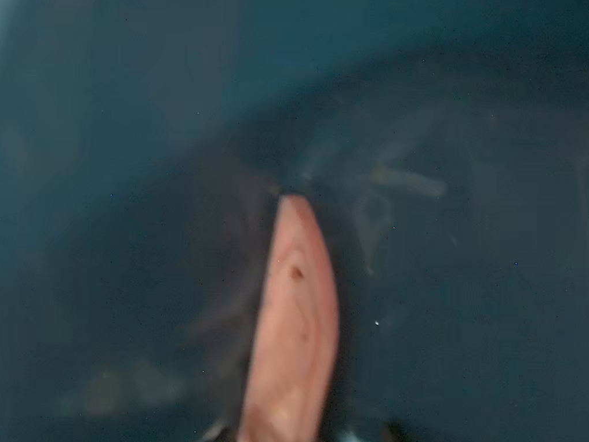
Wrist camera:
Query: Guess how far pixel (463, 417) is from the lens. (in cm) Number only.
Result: 8.8
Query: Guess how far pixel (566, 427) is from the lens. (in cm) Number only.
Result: 7.8
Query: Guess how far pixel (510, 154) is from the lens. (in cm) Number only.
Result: 7.2
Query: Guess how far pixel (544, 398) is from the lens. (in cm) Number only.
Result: 7.9
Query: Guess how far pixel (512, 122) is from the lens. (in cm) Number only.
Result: 7.1
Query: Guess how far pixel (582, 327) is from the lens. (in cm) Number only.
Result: 7.3
